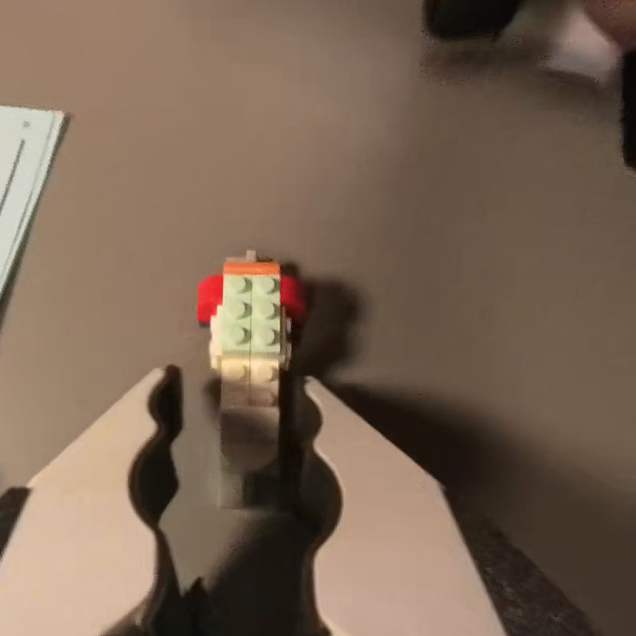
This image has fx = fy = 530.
quick q: the grey table at pixel 458,350 farther from cam than point 67,98? Yes or no?
Answer: no
I want to know how far point 364,416 is from the camera.
Answer: roughly 159 mm
If I'm looking through this camera, how far away is point 311,288?
Answer: roughly 179 mm
Point 321,397 is it farther from camera than point 18,211? Yes or no?
Answer: no
More than 90 mm between the camera and point 491,6? Yes or no?
Answer: yes
How far does the camera sit from point 271,231?
Answer: roughly 189 mm
how far is it the grey table at pixel 458,350 to point 271,231
Answer: roughly 73 mm
How far from point 18,211 is point 67,98?
Answer: roughly 54 mm
